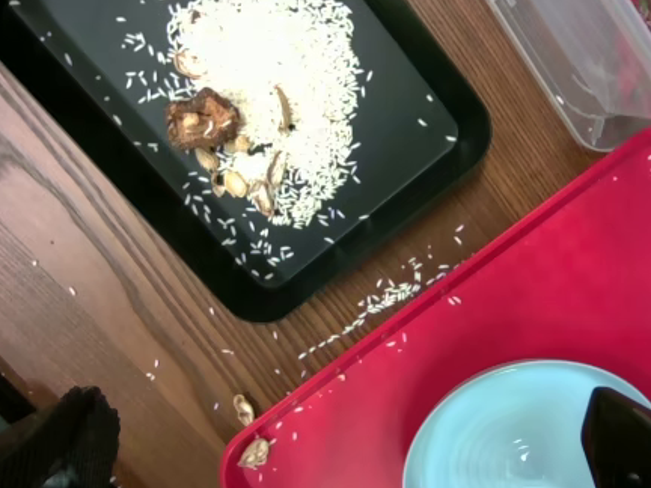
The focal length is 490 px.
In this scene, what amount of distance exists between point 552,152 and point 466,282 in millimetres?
99

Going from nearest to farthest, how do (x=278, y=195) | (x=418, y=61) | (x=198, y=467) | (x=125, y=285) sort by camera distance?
(x=418, y=61) < (x=278, y=195) < (x=125, y=285) < (x=198, y=467)

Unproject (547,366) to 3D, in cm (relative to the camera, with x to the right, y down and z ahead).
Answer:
(15.3, 8.4, 32.7)

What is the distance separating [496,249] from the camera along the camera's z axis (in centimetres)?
31.4

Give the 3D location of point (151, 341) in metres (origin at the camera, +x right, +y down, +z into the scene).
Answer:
(-0.121, 0.068, 0.349)

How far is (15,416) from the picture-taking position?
35.0cm

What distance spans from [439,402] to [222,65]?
26.6cm

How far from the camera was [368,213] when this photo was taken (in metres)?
0.316

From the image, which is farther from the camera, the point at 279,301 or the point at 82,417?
the point at 279,301

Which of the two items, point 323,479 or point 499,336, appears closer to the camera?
point 499,336

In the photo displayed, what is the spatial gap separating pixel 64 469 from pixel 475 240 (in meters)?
0.277

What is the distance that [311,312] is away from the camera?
336mm

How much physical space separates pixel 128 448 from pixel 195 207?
193 millimetres

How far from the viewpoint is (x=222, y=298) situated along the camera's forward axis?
0.312 m

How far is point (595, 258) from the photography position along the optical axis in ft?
1.024

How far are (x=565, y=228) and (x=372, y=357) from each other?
0.154 meters

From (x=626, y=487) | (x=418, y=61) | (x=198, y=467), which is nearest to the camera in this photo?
(x=626, y=487)

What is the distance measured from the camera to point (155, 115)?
1.019 feet

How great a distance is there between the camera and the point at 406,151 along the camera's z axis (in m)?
0.305

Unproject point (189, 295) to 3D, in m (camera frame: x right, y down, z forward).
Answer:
(-0.092, 0.035, 0.339)

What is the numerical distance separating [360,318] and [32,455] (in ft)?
0.883

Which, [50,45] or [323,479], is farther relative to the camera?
[323,479]

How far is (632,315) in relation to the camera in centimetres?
31.9
